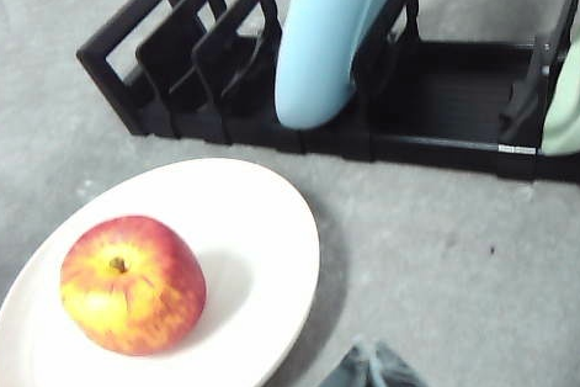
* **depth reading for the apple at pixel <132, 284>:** 28 cm
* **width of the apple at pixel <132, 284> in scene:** 7 cm
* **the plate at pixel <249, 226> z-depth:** 36 cm
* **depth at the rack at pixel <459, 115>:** 39 cm
